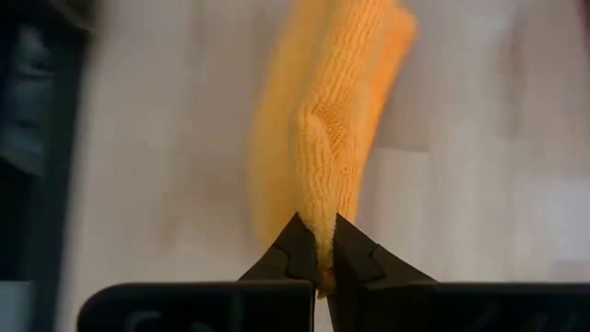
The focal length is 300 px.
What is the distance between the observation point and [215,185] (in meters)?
0.197

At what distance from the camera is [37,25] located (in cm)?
16.8

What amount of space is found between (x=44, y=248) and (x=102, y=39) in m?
0.129

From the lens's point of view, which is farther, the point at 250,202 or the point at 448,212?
the point at 448,212

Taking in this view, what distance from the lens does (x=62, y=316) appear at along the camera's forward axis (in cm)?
17.5

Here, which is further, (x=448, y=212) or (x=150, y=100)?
(x=448, y=212)

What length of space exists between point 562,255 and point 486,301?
329 millimetres

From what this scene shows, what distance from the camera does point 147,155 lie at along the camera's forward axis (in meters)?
0.188

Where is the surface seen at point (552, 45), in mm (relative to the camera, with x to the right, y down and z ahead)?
(234, -110, 268)

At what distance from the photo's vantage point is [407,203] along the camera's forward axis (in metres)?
0.231

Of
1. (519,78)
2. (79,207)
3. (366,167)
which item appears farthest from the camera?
(519,78)

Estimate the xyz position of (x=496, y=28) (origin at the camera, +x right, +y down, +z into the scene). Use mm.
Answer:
(174, -120, 254)

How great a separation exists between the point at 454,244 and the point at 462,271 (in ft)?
0.078

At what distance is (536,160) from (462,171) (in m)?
0.080

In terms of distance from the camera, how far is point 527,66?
26.1 cm

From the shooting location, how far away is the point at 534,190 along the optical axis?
0.262 m

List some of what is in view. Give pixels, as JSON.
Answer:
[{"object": "towel", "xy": [341, 120]}]

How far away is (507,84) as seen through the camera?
0.839 feet
